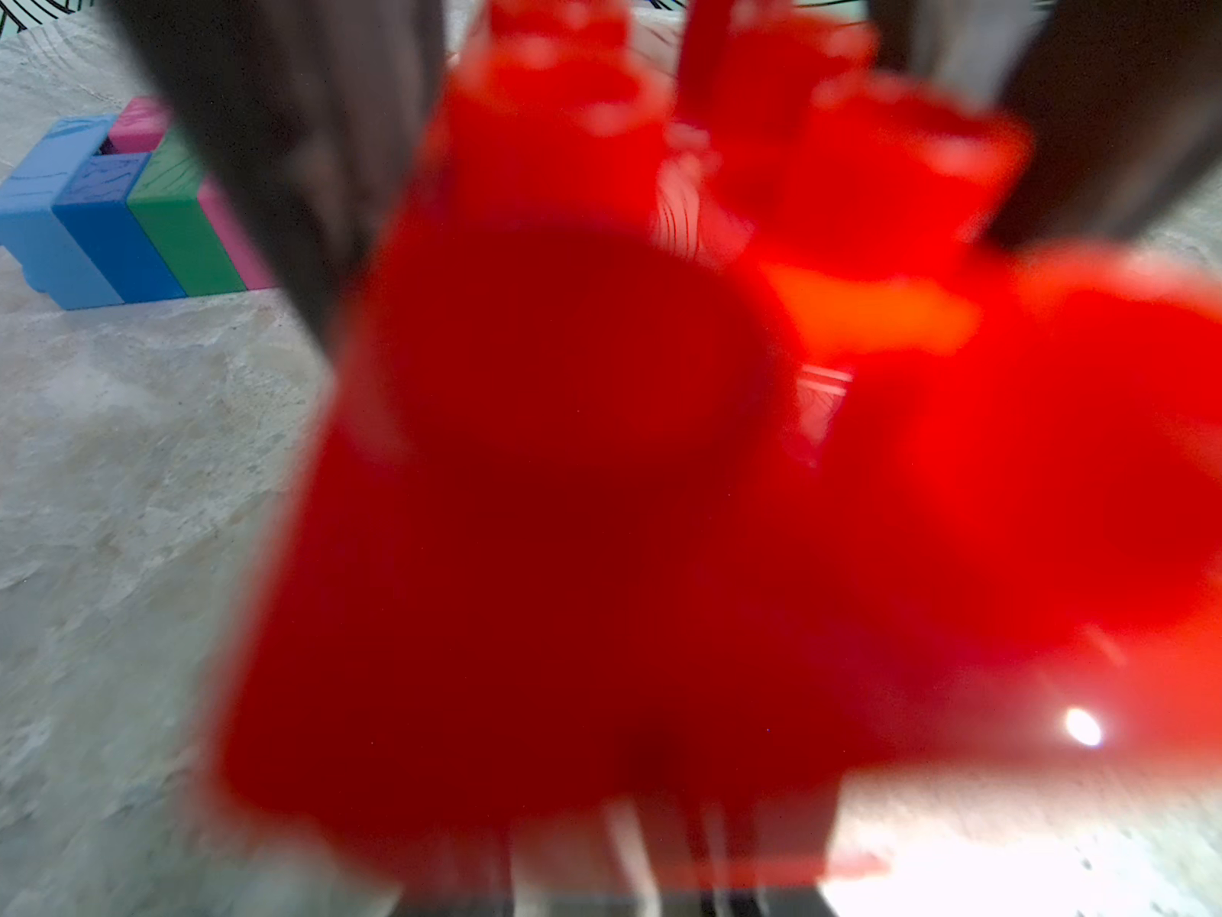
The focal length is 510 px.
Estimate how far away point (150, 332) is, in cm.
17.1
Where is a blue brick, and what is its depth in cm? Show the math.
Position in the image: (21, 224)
Endpoints: (43, 138), (50, 295)
Apparent size = √((50 − 43)² + (295 − 138)²) = 157 px
Actual size ≈ 5.1 cm
Depth = focal length × actual size ÷ apparent size = 510 × 5.1 ÷ 157 = 16.6 cm
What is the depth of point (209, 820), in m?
0.095
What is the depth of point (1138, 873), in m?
0.093
